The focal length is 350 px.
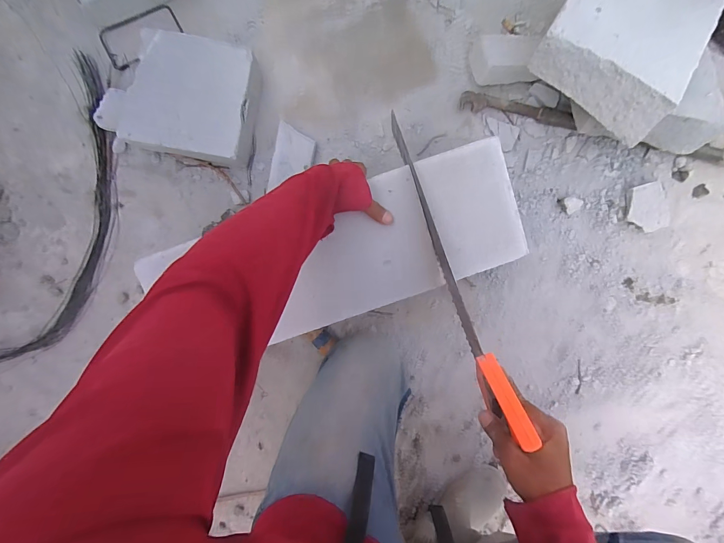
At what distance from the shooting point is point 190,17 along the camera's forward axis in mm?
691

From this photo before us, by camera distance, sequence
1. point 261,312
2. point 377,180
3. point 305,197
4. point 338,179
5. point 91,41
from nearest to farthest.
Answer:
point 261,312 → point 305,197 → point 338,179 → point 377,180 → point 91,41

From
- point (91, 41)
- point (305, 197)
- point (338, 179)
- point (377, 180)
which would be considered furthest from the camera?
point (91, 41)

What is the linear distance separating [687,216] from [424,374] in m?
0.614

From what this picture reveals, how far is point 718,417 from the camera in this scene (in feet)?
2.284

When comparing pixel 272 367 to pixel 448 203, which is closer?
pixel 448 203

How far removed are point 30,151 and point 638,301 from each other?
1.265 m

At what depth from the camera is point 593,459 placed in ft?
2.283

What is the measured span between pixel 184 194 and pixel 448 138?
53.2cm

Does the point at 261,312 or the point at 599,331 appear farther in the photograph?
the point at 599,331

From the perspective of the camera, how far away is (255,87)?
67.5 cm

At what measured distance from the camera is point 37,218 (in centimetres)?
71.1

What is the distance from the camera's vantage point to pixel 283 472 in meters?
0.486

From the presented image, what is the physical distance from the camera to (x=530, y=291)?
0.698 metres

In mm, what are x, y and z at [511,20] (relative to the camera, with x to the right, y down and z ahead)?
(292, -488, 677)

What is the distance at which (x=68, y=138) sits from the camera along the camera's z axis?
69.4 centimetres

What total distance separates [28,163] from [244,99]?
0.488m

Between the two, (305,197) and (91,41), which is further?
(91,41)

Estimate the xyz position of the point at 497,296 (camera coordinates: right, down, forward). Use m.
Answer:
(0.274, 0.051, 0.699)

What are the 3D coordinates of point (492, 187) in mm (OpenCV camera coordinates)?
(207, -132, 548)

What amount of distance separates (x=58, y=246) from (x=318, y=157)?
0.563m

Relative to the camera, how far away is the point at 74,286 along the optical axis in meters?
0.699

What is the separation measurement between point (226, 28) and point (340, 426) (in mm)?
766
